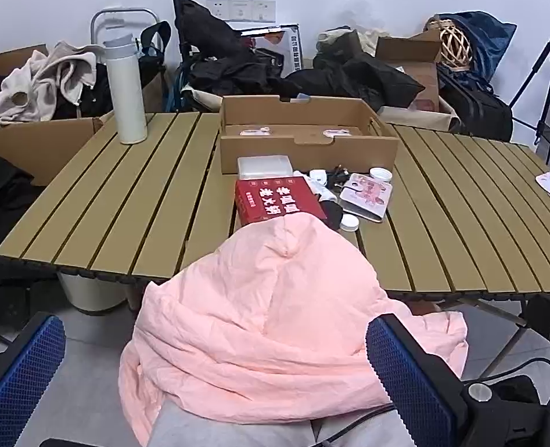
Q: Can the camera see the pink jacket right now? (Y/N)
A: Y
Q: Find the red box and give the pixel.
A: (x=274, y=200)
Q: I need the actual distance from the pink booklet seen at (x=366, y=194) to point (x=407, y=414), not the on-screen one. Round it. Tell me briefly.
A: roughly 47 centimeters
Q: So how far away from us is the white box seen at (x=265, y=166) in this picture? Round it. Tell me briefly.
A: Depth: 54 centimeters.
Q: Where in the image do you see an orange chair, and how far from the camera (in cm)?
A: No orange chair in view, so I can't say.
